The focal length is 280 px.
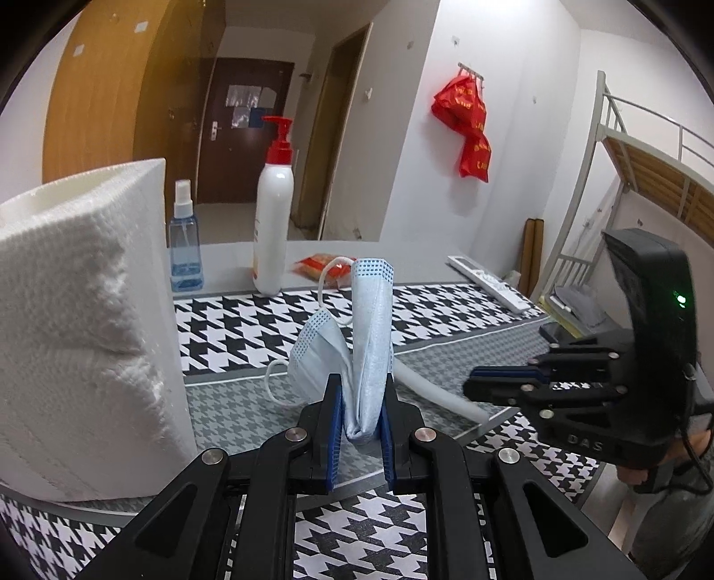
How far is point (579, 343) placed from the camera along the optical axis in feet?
0.516

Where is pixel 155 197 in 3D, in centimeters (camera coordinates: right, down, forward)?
(-11.8, -6.6, 11.7)

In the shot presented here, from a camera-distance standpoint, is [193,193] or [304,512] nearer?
[304,512]

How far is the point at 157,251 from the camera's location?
12.7cm

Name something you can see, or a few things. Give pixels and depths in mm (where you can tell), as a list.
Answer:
- wooden wardrobe (107, 94)
- metal bunk bed (643, 147)
- dark entry door (241, 130): 2714 mm

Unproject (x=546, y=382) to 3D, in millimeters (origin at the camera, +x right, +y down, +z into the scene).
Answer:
(123, 47, 146)

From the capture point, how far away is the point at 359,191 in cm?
158.1

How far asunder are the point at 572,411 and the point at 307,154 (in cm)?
287.1

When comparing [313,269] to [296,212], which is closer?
[313,269]

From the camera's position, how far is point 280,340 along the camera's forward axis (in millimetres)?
253

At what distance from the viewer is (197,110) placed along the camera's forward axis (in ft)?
6.472

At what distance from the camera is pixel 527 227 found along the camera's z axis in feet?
6.269

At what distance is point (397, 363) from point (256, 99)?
3803 mm

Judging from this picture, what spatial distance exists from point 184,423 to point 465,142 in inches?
65.52

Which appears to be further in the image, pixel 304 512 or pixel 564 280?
pixel 564 280

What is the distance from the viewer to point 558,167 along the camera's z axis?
1.675 meters

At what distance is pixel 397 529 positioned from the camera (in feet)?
0.421
